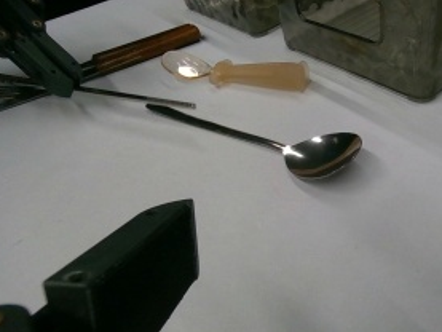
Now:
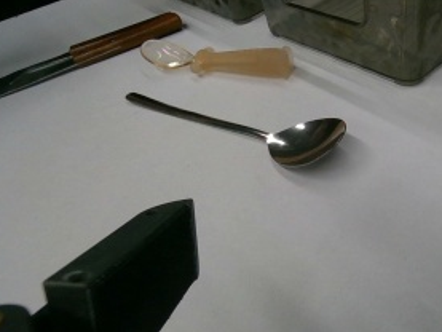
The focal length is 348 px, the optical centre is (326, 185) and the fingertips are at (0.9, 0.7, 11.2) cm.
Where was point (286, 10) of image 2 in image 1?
[302, 25]
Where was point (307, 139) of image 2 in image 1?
[323, 152]
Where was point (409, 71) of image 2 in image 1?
[422, 88]
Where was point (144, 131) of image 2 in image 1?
[163, 140]
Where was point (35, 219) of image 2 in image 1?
[59, 222]
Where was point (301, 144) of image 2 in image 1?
[317, 157]
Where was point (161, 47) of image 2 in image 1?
[181, 58]
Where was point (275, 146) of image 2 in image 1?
[291, 157]
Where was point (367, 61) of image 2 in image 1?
[381, 77]
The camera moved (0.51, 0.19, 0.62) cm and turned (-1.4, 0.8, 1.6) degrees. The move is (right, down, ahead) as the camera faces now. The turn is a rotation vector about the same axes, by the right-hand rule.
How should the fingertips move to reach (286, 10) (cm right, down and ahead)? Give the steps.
In image 1: (302, 25)
Lens distortion: small
With the camera's turn undone = (302, 25) rotated by (1.4, -0.8, -1.6) degrees = (292, 15)
Shift in x = 292 - 286 = 6 px, too small to triangulate
Estimated depth ≈ 25.5 cm
Right of the camera = (x - centre x) * depth / focal length = (286 - 326) * 25.5 / 348 = -2.9 cm
Down from the camera = (y - centre y) * depth / focal length = (10 - 185) * 25.5 / 348 = -12.8 cm
Offset = (right, down, depth) - fingertips = (-2.9, -12.8, 25.5) - (0.9, 0.7, 11.2) = (-3.8, -13.5, 14.3) cm
Is that point where the fingertips would close? no
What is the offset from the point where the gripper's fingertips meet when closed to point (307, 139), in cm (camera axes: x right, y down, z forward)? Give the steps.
In image 1: (323, 152)
Lens distortion: small
With the camera's turn undone = (323, 152) rotated by (1.4, -0.8, -1.6) degrees = (317, 144)
Shift in x = 317 - 307 = 10 px
Pixels from centre = 317 - 326 = -9 px
Depth = (focal length * move right - pixels from centre * move ahead) / shift = (348 * 0.51 - (-9) * 0.62) / 10 = (177.48 - (-5.58)) / 10 = 183.06 / 10 = 18.3 cm
Right of the camera = (x - centre x) * depth / focal length = (307 - 326) * 18.3 / 348 = -1.0 cm
Down from the camera = (y - centre y) * depth / focal length = (139 - 185) * 18.3 / 348 = -2.4 cm
Offset = (right, down, depth) - fingertips = (-1.0, -2.4, 18.3) - (0.9, 0.7, 11.2) = (-1.9, -3.1, 7.1) cm
Is that point where the fingertips would close? no
